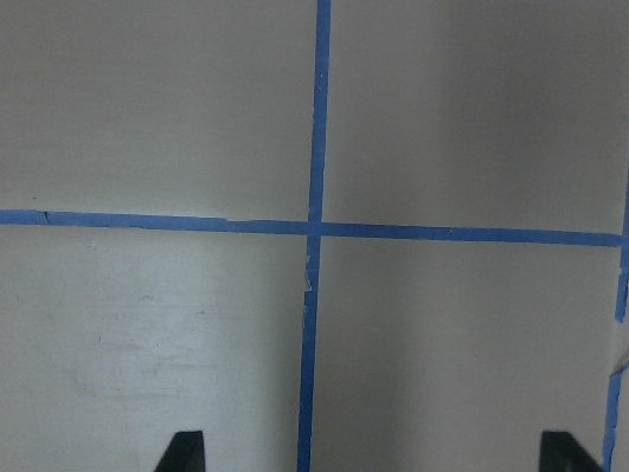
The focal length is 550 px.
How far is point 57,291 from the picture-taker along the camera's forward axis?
400 mm

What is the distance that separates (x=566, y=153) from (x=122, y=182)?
32.9 centimetres

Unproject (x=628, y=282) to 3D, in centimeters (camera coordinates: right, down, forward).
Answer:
(24.4, 3.6, 41.8)

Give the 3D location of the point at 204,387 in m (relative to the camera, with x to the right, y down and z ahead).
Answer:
(-0.082, 0.113, 0.409)

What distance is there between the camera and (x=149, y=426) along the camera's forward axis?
0.409 metres

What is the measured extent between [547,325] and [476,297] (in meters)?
0.061

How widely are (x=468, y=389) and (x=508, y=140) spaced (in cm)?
19.3

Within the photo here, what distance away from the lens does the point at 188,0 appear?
0.390 metres

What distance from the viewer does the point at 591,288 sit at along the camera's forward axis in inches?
16.44

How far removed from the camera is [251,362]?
410 mm

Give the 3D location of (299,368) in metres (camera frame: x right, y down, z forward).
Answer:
(-0.012, 0.100, 0.412)

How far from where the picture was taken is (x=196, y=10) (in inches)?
15.36

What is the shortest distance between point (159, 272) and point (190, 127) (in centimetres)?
10.8

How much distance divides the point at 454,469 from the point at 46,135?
1.287ft

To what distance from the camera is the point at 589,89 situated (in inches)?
16.03

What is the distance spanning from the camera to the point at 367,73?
0.400 metres

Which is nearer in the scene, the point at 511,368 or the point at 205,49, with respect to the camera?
the point at 205,49

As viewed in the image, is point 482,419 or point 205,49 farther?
point 482,419

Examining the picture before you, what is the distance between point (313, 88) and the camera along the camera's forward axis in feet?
1.307

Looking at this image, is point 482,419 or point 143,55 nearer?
point 143,55

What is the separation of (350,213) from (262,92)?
108 millimetres
